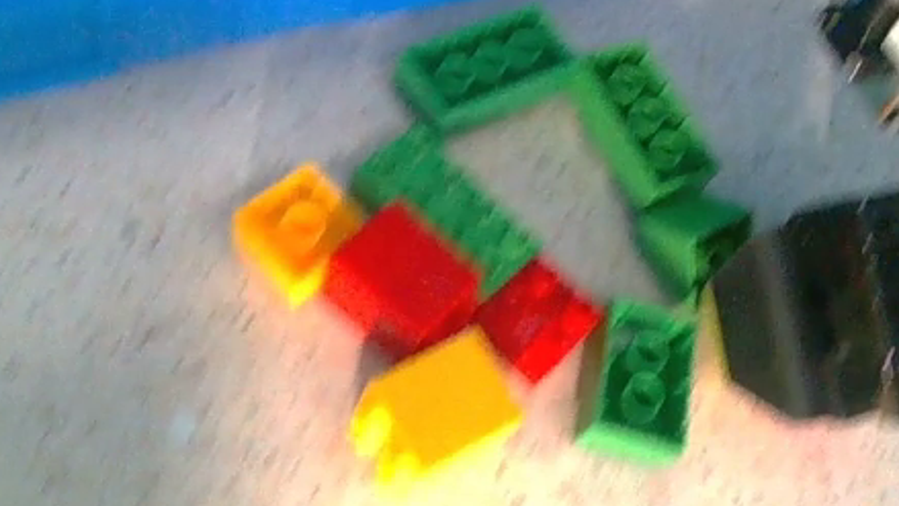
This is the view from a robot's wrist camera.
Q1. If the green brick at column 490, row 70 slid into the green lego at column 650, row 142, which way would the green lego at column 650, row 142 get knocked from the camera's view, right or left?
A1. Right.

Q2. A person faces the camera. To push the green lego at column 650, row 142 toward the green brick at column 490, row 70, which way should they slide it, their left or right?
A2. Right.

